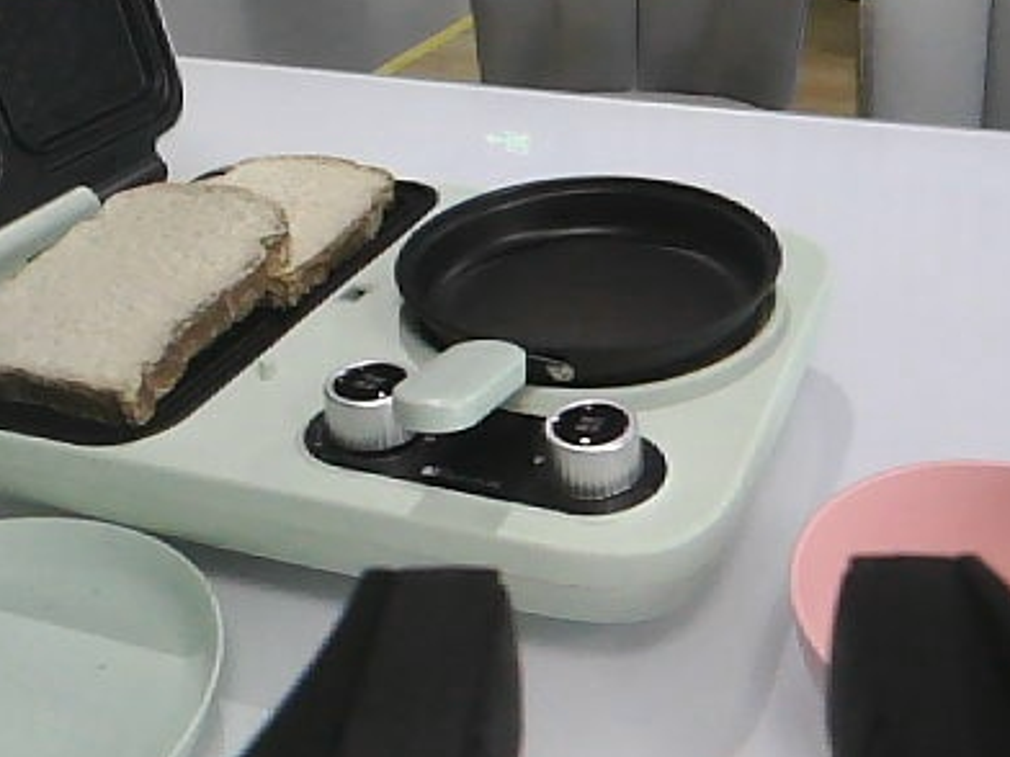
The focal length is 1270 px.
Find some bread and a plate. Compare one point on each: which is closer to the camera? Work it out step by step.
Bread: at (94, 330), depth ~ 48.6 cm
Plate: at (24, 665), depth ~ 43.6 cm
Depths: 43.6 < 48.6
Closer to the camera: plate
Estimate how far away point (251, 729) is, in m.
0.416
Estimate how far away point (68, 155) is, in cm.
61.7
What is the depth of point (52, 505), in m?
0.478
